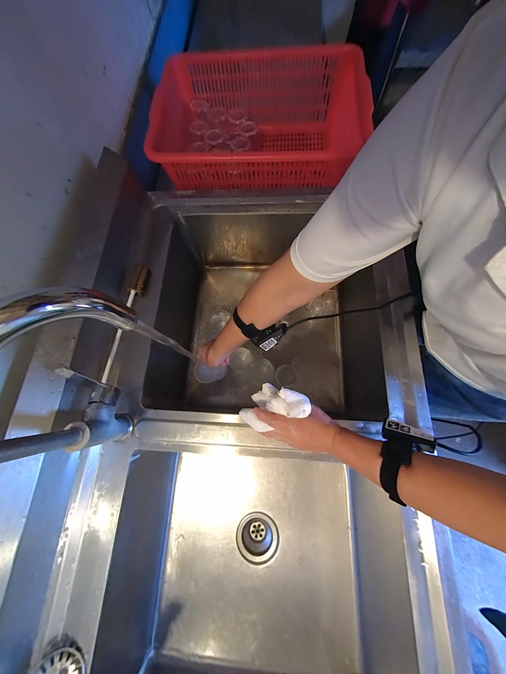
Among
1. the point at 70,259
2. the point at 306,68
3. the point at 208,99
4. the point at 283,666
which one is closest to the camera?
the point at 70,259

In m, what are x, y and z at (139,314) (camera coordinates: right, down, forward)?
(-0.268, -0.054, 0.509)

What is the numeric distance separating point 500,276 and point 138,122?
1031 mm

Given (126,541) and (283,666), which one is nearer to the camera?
(126,541)

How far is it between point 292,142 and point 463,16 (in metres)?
1.42

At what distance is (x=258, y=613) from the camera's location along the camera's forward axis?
0.54 m

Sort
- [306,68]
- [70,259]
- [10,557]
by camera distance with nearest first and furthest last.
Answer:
[10,557] < [70,259] < [306,68]

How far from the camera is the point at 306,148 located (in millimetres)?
821

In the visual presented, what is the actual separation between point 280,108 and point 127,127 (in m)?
0.54

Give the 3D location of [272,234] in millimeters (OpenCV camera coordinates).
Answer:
(61, -310, 651)

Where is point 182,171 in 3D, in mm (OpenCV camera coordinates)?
(-203, -478, 617)

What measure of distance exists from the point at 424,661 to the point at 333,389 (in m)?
0.47

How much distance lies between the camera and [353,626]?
0.52 meters

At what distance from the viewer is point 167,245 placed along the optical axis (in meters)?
0.56

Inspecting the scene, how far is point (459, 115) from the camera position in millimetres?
138

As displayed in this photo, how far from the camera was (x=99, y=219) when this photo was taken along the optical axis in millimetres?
465

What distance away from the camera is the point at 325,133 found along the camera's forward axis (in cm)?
80.1

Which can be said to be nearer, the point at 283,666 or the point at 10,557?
the point at 10,557

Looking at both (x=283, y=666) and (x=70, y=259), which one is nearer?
(x=70, y=259)

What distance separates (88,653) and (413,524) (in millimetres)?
578

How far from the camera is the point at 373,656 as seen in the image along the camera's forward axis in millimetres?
468

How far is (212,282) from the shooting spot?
2.668ft

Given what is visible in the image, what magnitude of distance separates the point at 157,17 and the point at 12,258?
4.481ft
